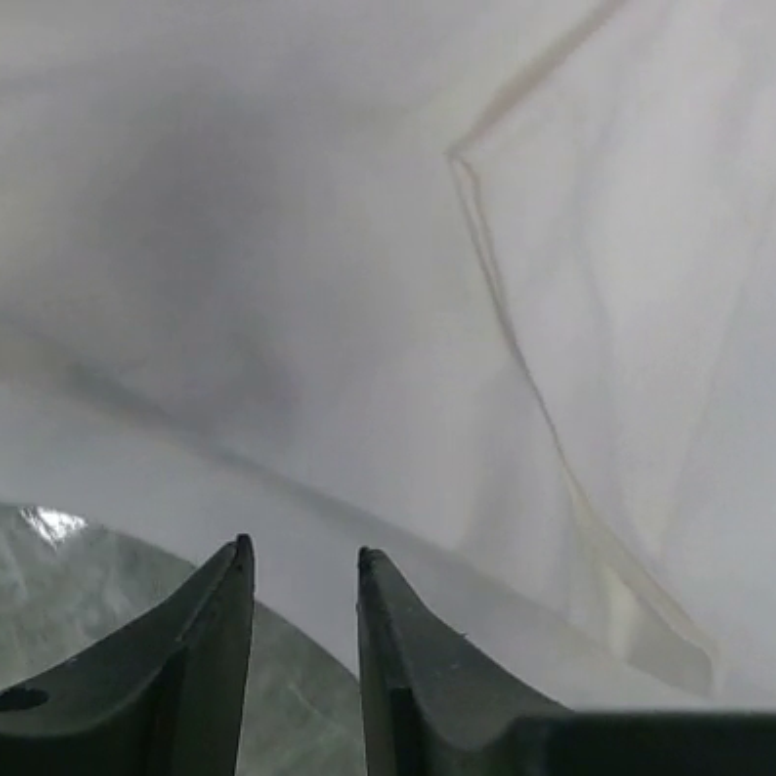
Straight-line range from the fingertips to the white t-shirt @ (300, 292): 3 in.
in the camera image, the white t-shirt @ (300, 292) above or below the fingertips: Above.
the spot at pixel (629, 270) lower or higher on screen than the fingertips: Higher.
